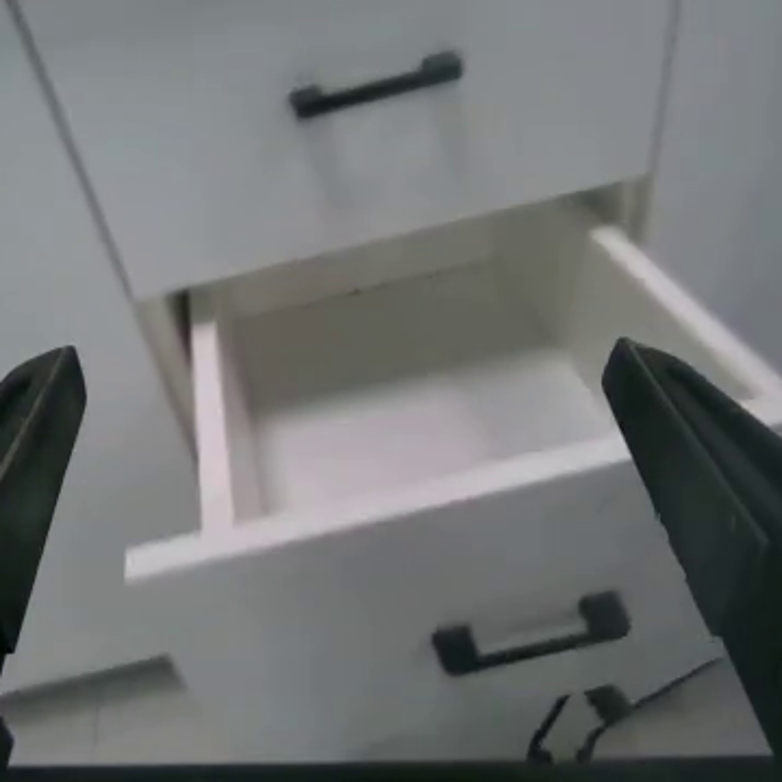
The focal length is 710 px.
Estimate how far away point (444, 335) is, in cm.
65.9
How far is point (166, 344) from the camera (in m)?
0.525
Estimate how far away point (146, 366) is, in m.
0.532
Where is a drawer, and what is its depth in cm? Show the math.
Location: (242, 187)
Edge pixels: (77, 148), (648, 148)
Apparent size = 648 - 77 = 571 px
Physical size: about 37.7 cm
Depth = focal length * physical size / apparent size = 710 * 37.7 / 571 = 46.9 cm
